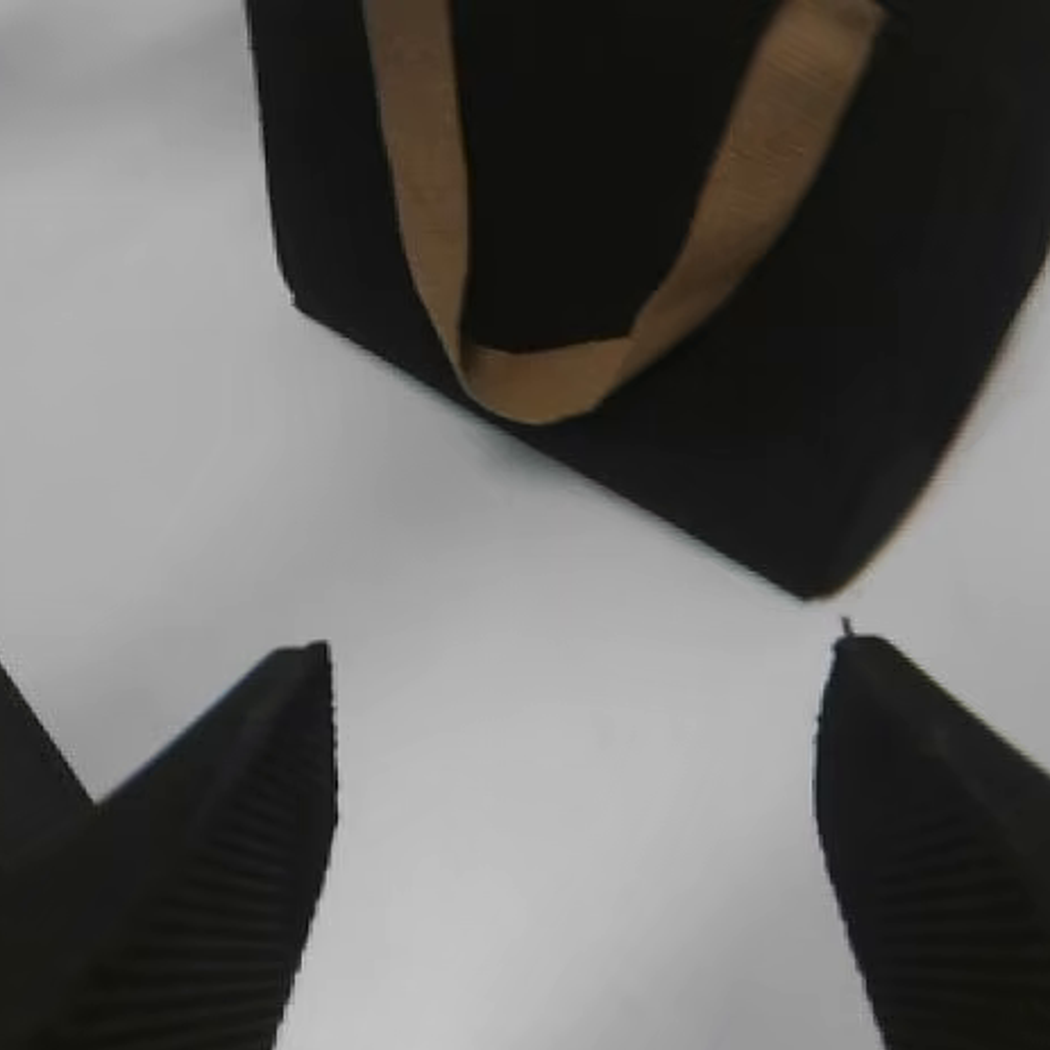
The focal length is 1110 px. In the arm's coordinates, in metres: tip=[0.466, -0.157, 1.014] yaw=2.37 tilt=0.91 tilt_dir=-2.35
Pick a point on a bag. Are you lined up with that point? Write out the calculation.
Bag: at (767, 409)
Spot straight below the gripper: (556, 962)
Offset right in the picture ≈ 0.063 m
Offset up in the picture ≈ 0.146 m
Picture right, in the arm's axes = (cos(yaw), sin(yaw)) = (cos(2.37), sin(2.37)) = (-0.717, 0.697)
Picture up, in the arm's axes = (-sin(yaw), cos(yaw)) = (-0.697, -0.717)
Move = offset right · picture right + offset up · picture up = 0.063 · (-0.717, 0.697) + 0.146 · (-0.697, -0.717) = (-0.147, -0.061) m
Goal = tip + move = (0.466, -0.157) + (-0.147, -0.061) = (0.319, -0.218) m
Length of the move = √((-0.147)² + (-0.061)²) = 0.159 m
Lined up (within 0.02 m)? 0.159 ≥ 0.02, so no
